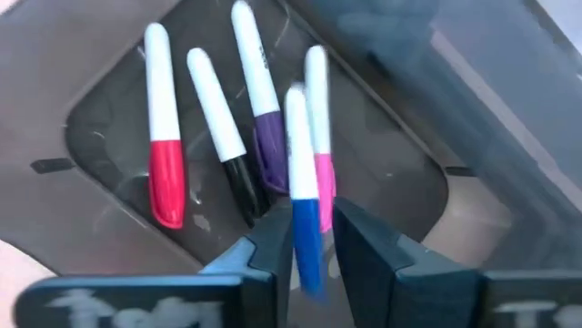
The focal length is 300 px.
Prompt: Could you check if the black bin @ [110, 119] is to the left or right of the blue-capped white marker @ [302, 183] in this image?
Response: Left.

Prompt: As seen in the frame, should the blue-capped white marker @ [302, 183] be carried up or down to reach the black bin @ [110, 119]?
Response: Up.

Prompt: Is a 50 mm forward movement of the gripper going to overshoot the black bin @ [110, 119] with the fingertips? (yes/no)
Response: Yes.

